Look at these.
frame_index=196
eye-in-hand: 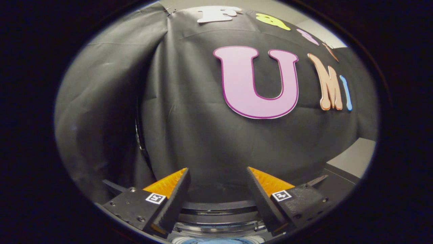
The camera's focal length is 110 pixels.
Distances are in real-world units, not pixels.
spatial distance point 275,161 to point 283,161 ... 0.031 metres
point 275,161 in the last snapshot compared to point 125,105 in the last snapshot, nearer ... point 125,105 in the last snapshot
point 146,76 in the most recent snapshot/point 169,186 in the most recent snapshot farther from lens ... point 146,76 in the most recent snapshot
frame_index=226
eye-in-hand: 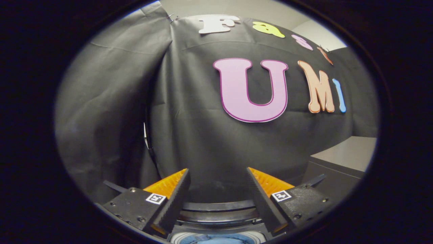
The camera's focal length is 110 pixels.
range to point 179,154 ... 0.327 metres
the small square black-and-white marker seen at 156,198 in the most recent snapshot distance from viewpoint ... 0.059 metres
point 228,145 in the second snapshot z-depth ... 0.309 metres
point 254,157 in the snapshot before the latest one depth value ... 0.311 metres
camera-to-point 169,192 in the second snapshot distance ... 0.081 metres
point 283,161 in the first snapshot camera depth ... 0.308 metres
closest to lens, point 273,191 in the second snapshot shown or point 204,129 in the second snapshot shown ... point 273,191 in the second snapshot shown
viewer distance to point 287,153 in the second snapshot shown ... 0.293 metres
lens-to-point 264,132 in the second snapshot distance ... 0.302 metres
